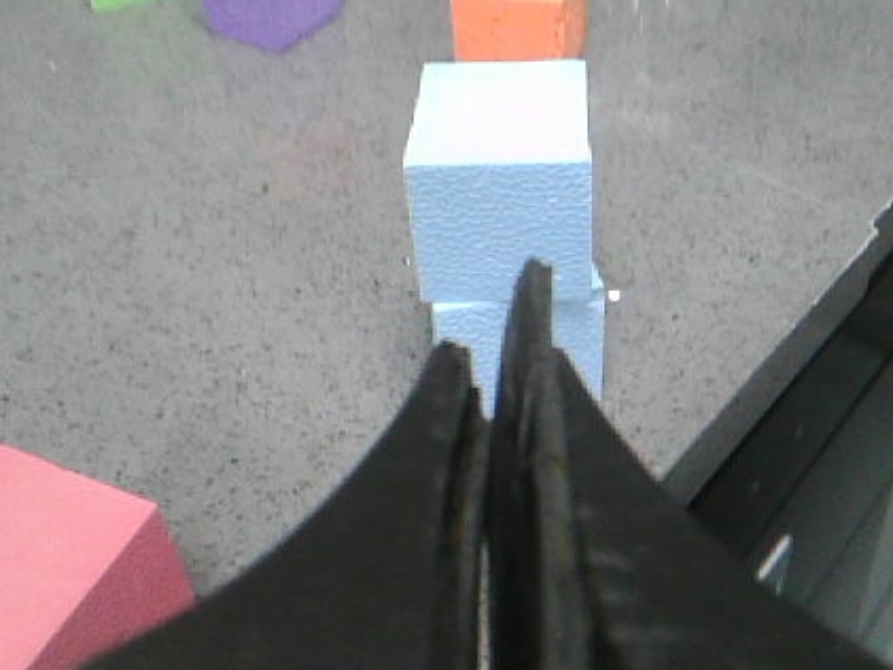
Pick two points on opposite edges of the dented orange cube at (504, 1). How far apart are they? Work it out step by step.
Actual span ≈ 7.2 cm
Opposite edges: (452, 1), (584, 1)
Span in pixels = 584 − 452 = 132 px
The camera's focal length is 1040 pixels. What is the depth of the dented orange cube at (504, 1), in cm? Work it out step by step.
Depth = focal length × actual span / span in pixels = 1040 × 7.2 / 132 = 56.7 cm
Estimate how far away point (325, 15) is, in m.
0.632
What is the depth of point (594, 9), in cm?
63.4
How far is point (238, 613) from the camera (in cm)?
6.5
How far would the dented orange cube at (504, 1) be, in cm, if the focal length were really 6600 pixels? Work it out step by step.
Depth = focal length × actual span / span in pixels = 6600 × 7.2 / 132 = 360.0 cm
